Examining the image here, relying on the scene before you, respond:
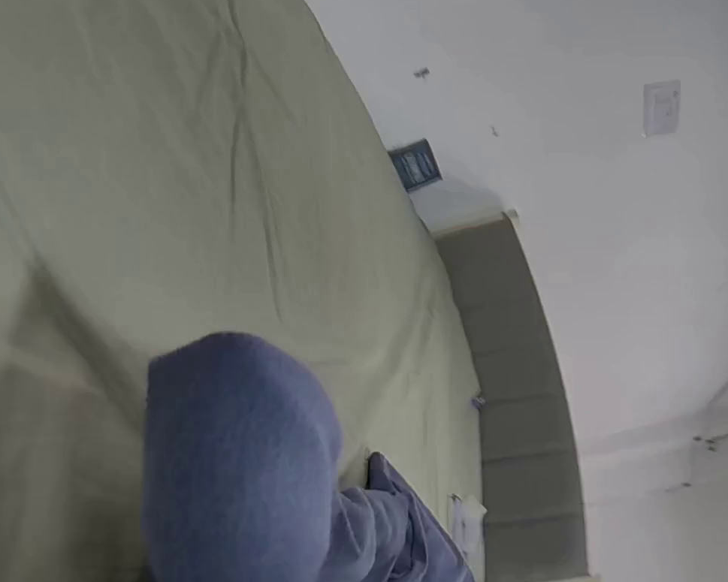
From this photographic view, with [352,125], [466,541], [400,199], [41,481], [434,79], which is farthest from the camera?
[434,79]

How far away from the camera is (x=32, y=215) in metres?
0.101

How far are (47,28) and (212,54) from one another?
149 mm

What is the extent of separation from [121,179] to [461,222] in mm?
1502

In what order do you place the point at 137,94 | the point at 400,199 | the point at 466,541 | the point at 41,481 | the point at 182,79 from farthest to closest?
the point at 400,199 → the point at 466,541 → the point at 182,79 → the point at 137,94 → the point at 41,481

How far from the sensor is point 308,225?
332 millimetres

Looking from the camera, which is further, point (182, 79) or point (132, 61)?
point (182, 79)

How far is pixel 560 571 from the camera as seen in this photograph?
85.3cm

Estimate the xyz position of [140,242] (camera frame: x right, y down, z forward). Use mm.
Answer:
(-82, -21, 146)

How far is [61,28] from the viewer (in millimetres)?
128

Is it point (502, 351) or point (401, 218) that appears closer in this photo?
point (401, 218)

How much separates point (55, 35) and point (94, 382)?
5.65 inches

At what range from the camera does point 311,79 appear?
52.9 cm

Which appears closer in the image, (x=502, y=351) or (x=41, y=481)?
(x=41, y=481)

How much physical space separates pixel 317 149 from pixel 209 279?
286 millimetres

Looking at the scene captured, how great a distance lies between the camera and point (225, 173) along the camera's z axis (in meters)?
0.226

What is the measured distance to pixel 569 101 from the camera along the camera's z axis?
120.8 cm

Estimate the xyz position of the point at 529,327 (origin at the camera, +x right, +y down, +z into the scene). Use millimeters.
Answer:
(499, 90, 1247)

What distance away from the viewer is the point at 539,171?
56.69 inches

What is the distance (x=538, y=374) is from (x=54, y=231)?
123.2 centimetres

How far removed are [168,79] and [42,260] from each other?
0.141 meters

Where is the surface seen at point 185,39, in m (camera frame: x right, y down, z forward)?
(-0.097, -0.163, 0.226)

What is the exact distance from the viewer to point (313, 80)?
1.766 feet
